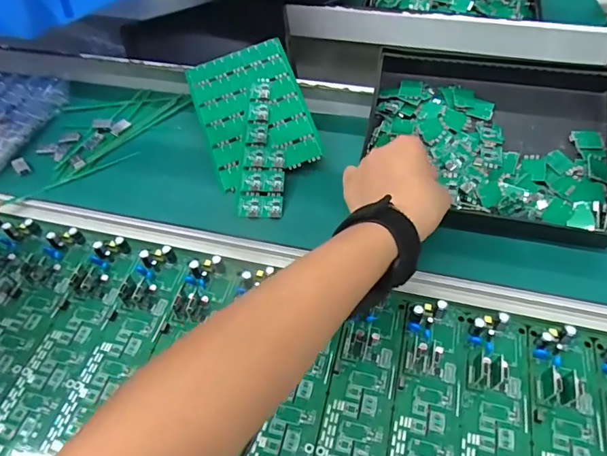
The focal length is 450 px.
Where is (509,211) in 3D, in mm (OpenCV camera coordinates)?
(182, -15, 397)

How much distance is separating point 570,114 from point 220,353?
422mm

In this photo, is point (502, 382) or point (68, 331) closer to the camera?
point (502, 382)

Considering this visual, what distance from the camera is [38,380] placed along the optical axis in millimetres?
373

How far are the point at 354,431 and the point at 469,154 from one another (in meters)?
0.265

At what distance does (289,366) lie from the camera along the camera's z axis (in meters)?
0.234

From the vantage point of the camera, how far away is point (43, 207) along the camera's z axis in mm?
499

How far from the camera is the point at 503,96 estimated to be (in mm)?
456

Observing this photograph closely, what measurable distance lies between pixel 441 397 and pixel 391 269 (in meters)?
0.124

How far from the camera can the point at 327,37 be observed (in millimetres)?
629

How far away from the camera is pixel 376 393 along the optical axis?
34.4 centimetres

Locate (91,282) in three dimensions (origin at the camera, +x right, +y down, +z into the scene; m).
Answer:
(-0.195, 0.050, 0.416)

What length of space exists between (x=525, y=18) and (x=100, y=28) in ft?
2.105

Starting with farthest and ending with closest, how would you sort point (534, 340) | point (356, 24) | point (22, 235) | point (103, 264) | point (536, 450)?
point (356, 24) → point (22, 235) → point (103, 264) → point (534, 340) → point (536, 450)

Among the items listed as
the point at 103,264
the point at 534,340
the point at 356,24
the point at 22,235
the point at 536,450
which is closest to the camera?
the point at 536,450

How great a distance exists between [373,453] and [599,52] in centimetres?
54.4

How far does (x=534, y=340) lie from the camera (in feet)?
1.188

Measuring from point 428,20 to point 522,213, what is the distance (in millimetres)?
320

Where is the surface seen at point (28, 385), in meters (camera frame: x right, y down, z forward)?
(-0.225, 0.129, 0.371)

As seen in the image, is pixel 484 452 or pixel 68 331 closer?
pixel 484 452

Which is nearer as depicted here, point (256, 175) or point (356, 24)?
point (256, 175)

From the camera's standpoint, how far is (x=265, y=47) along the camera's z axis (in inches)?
20.47

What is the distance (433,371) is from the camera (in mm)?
351
